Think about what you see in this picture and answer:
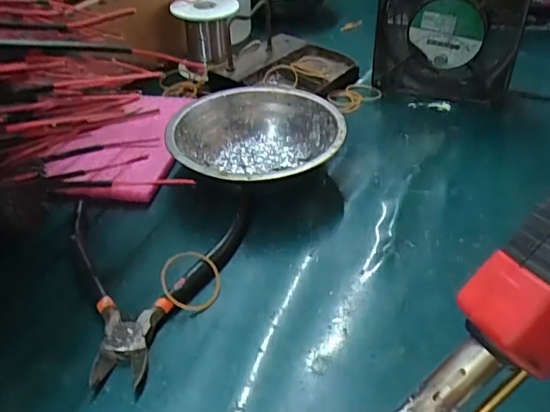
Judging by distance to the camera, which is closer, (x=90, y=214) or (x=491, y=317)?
(x=491, y=317)

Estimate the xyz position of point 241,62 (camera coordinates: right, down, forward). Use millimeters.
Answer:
(-33, -140, 500)

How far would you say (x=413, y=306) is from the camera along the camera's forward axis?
11.36 inches

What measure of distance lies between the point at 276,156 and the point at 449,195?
0.429 feet

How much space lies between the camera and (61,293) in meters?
0.30

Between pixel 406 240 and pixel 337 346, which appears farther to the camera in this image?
pixel 406 240

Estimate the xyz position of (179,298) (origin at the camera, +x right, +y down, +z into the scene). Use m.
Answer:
(-0.054, 0.052, 0.290)

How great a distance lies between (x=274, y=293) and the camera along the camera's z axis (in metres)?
0.30

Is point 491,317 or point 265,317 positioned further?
point 265,317

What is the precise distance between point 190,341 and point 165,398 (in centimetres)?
3.5

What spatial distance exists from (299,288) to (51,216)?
184mm

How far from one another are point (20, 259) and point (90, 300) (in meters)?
0.07

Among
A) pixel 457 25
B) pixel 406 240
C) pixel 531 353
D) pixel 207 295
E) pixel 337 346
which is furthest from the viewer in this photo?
pixel 457 25

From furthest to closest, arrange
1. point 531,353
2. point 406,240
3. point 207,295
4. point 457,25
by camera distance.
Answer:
point 457,25, point 406,240, point 207,295, point 531,353

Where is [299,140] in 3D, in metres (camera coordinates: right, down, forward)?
(0.020, -0.053, 0.420)

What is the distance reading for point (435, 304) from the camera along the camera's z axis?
0.946 feet

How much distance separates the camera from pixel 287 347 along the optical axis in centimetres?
27.1

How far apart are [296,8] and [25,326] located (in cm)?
48.8

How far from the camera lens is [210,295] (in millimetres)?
300

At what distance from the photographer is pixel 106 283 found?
302 mm

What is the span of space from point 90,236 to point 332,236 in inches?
6.28

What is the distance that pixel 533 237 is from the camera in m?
0.15

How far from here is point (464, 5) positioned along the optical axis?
1.386 ft
